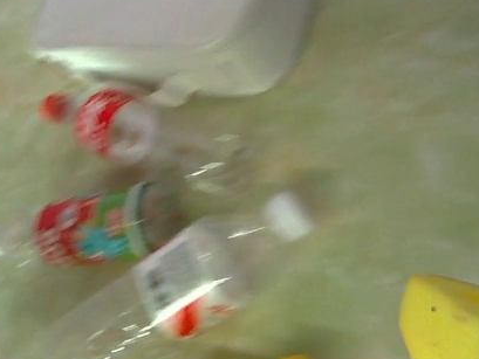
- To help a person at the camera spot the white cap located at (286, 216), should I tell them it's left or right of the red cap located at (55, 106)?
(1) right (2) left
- (1)
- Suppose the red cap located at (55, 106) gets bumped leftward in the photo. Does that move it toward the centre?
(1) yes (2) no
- (2)
